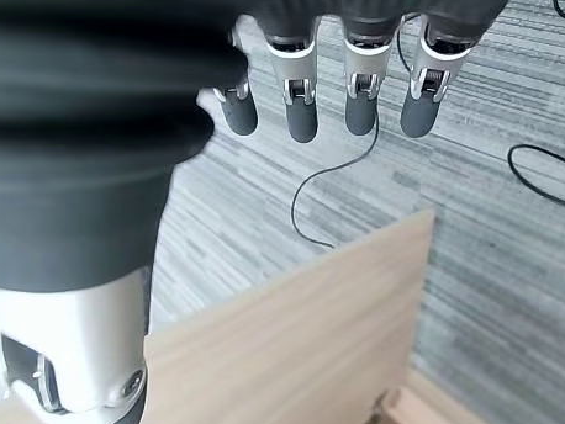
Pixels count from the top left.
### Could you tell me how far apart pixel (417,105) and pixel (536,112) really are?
572 millimetres

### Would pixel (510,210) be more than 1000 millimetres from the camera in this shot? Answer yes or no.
No

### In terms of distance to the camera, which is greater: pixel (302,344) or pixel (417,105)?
Pixel (302,344)

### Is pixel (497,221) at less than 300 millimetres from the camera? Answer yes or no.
No

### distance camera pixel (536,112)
613 millimetres

